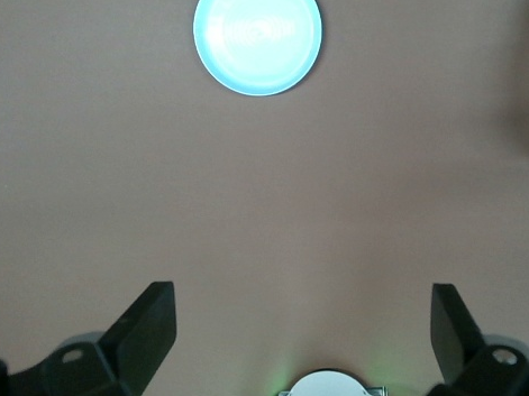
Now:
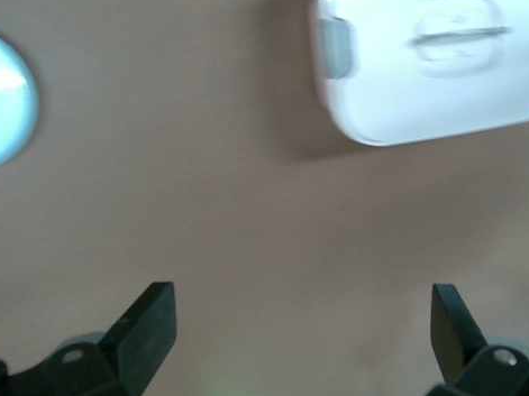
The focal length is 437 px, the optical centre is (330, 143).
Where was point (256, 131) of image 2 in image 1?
[494, 116]
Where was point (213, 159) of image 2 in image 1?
[448, 132]
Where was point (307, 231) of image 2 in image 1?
[513, 225]
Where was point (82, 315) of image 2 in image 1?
[301, 236]
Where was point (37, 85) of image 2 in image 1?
[324, 33]
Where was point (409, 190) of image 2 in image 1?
out of view
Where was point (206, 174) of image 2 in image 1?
[437, 144]
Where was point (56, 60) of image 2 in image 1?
[344, 14]
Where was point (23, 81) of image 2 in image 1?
[317, 27]
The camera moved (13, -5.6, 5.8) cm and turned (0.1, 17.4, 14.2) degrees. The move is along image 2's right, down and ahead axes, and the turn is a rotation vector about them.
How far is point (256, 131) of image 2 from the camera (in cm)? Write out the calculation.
Match in image 1: (494, 116)
Lens distortion: small
Corrected for the turn = (494, 116) rotated by (-0.1, -17.4, -14.2) degrees = (345, 97)
Shift in x = 345 - 256 = 89 px
Pixels from centre = 345 - 330 = 15 px
Depth = (focal length · move right - pixels from centre · move ahead) / shift = (437 · 13 - 15 · 5.8) / 89 = (5681 - 87) / 89 = 5594 / 89 = 62.9 cm
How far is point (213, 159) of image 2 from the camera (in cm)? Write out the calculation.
Match in image 1: (448, 132)
Lens distortion: small
Corrected for the turn = (448, 132) rotated by (-0.1, -17.4, -14.2) degrees = (308, 122)
Shift in x = 308 - 213 = 95 px
Pixels from centre = 308 - 330 = -22 px
Depth = (focal length · move right - pixels from centre · move ahead) / shift = (437 · 13 - (-22) · 5.8) / 95 = (5681 - (-127.6)) / 95 = 5808.6 / 95 = 61.1 cm
